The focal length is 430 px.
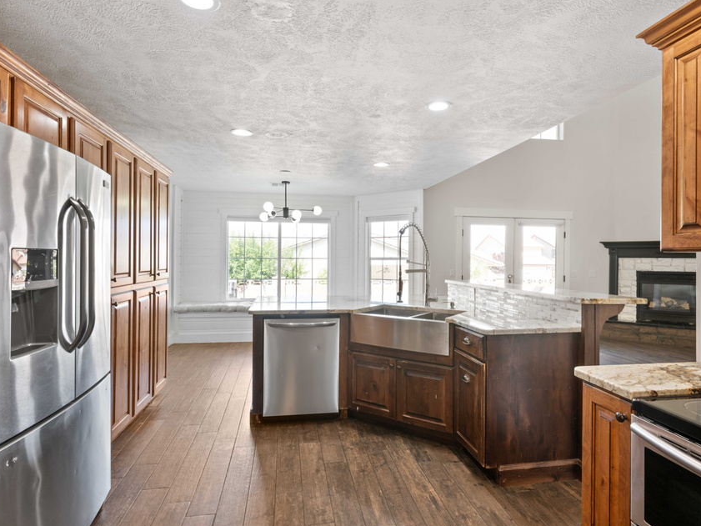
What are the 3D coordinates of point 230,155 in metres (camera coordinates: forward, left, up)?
(4.47, 1.23, 1.11)

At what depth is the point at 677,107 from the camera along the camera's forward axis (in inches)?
62.1

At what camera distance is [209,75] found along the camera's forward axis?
98.1 inches

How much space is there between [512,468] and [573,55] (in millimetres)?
2270

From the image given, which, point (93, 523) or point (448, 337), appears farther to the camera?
point (448, 337)

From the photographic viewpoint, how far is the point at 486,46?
2072mm

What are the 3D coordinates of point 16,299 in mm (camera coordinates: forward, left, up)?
(1594, 1205, -132)

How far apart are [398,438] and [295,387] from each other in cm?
88

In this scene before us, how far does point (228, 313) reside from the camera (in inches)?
262

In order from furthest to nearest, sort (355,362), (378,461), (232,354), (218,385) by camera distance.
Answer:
1. (232,354)
2. (218,385)
3. (355,362)
4. (378,461)

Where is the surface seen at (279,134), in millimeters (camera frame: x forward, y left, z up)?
(3674, 598, 1091)

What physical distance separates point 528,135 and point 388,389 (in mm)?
2379

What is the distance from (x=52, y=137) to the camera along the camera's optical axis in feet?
7.36

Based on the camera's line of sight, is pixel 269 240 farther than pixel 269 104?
Yes

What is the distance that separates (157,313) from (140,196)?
1058 mm

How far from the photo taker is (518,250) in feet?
23.2

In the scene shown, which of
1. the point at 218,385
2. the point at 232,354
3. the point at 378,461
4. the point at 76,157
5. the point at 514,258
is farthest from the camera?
the point at 514,258

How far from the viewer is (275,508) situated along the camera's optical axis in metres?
2.25

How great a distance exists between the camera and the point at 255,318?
3468 mm

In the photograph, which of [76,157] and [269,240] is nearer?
[76,157]

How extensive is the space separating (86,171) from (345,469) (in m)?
2.16

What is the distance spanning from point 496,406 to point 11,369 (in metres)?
2.28

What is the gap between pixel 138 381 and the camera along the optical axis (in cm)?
342
